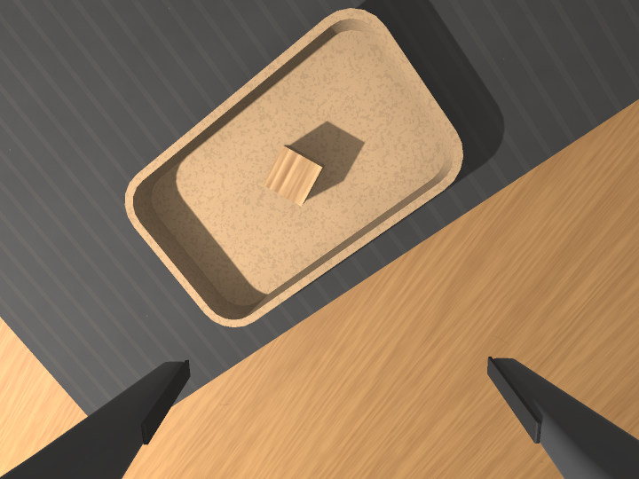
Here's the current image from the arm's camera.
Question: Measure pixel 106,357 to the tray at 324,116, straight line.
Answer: 13 inches

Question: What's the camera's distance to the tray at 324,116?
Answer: 15 inches

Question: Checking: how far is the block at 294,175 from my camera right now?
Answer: 14 inches

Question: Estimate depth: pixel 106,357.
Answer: 17 inches

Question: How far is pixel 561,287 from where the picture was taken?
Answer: 15 inches

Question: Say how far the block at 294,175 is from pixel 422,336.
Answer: 8 inches

